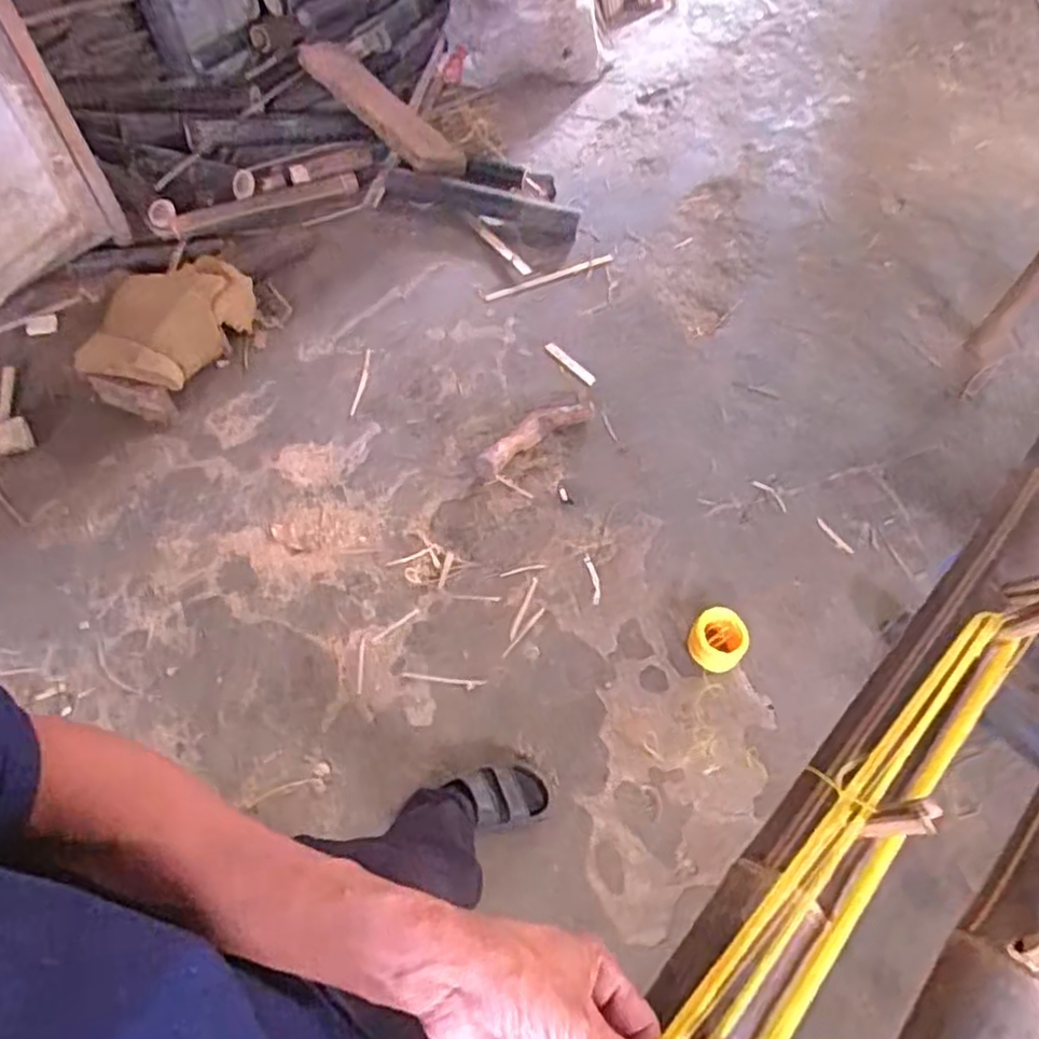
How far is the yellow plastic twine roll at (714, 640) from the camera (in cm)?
138.9
